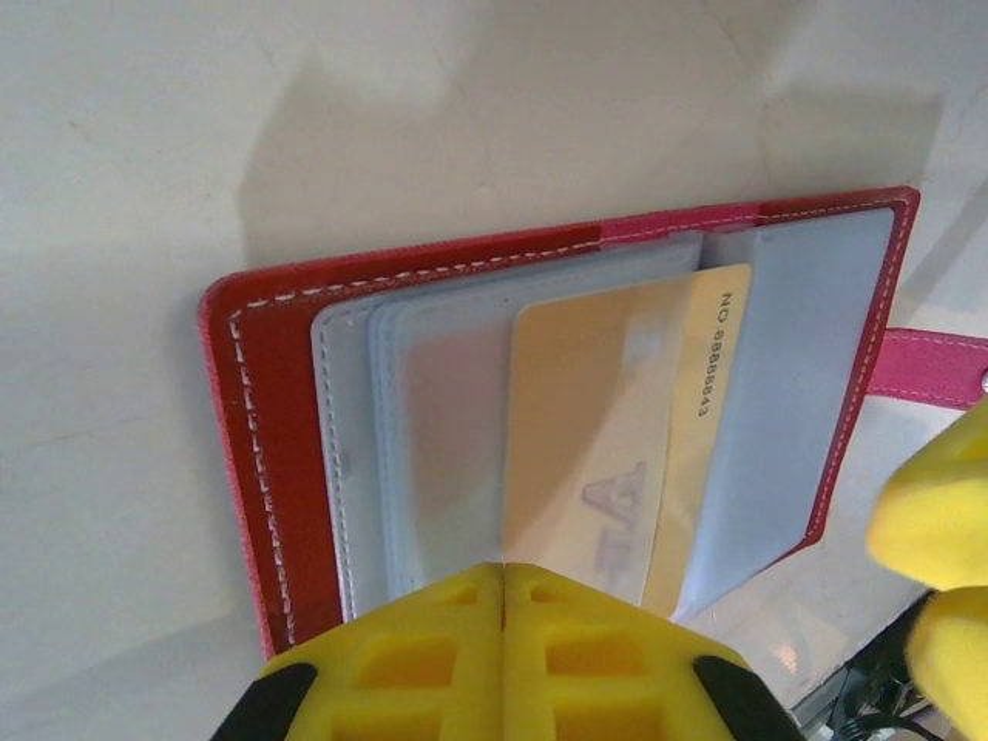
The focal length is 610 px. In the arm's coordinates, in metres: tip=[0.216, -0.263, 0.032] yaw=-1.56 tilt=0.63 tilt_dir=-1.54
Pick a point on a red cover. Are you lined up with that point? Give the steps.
Red cover: pixel (270, 448)
Spot straight below the gripper: (480, 570)
Gap right in the picture ≈ -0.027 m
Gap up in the picture ≈ 0.032 m
Picture right, in the arm's axes = (cos(yaw), sin(yaw)) = (cos(-1.56), sin(-1.56)) = (0.011, -1.000)
Picture up, in the arm's axes = (-sin(yaw), cos(yaw)) = (1.000, 0.011)
Move = gap right × picture right + gap up × picture up = -0.027 × (0.011, -1.000) + 0.032 × (1.000, 0.011) = (0.032, 0.027) m
New position = tip + move = (0.216, -0.263) + (0.032, 0.027) = (0.248, -0.236) m
Distance to move = √(0.032² + 0.027²) = 0.042 m
Lined up (within 0.02 m)? 0.042 ≥ 0.02, so no
